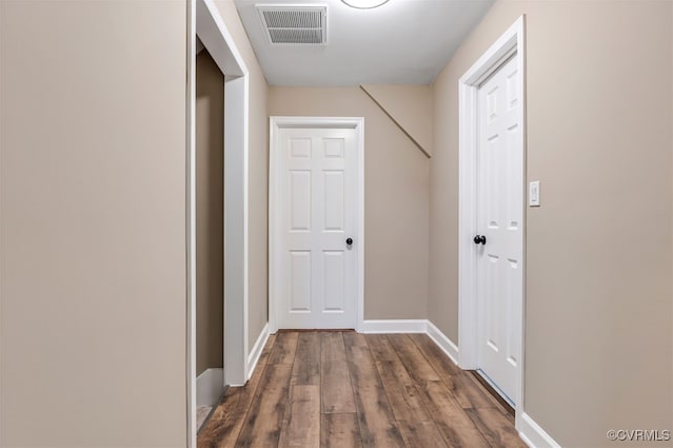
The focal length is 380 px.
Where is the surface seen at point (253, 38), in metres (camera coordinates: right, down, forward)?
(-0.57, -1.27, 2.57)

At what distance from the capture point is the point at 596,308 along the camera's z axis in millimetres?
1354

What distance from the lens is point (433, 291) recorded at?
3.39m

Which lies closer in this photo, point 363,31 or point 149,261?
point 149,261

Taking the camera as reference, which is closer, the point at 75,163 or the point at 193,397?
the point at 75,163

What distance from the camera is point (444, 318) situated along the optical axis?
10.0 ft

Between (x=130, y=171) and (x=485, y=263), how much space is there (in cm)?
224

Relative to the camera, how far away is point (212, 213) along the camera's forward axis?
243 cm

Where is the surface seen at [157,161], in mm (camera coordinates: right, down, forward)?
(-564, -196, 1181)

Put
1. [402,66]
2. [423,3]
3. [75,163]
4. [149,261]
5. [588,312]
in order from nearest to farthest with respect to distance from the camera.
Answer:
[75,163] → [149,261] → [588,312] → [423,3] → [402,66]

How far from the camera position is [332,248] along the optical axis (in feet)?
11.8

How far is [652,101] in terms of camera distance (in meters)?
1.13

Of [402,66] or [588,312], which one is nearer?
[588,312]

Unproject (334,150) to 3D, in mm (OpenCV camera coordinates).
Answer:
(-21, -704, 3581)

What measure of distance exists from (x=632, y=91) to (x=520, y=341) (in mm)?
1171

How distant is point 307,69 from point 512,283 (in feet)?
7.32

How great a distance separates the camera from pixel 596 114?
1.35 meters

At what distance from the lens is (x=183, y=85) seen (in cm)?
139

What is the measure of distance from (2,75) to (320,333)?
10.4 ft

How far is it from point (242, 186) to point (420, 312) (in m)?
2.12

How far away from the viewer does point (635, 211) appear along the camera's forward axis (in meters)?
1.19

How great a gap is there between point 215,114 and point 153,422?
186 cm

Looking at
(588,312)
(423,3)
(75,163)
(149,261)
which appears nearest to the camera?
(75,163)
